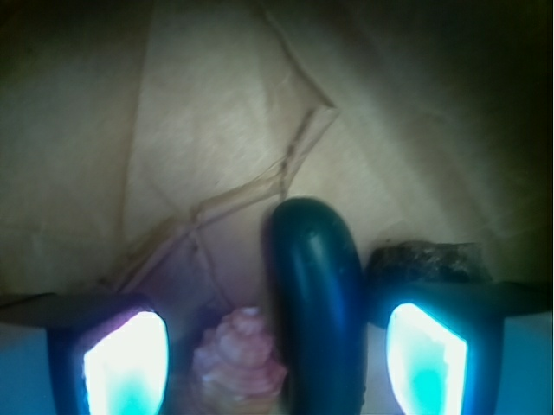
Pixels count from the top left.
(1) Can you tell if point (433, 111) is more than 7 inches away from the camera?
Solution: No
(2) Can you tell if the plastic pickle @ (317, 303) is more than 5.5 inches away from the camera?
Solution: No
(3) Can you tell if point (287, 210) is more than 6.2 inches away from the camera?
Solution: No
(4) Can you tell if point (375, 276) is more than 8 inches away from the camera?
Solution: No
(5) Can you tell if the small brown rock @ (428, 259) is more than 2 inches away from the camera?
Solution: Yes
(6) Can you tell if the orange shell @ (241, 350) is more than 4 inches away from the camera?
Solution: No
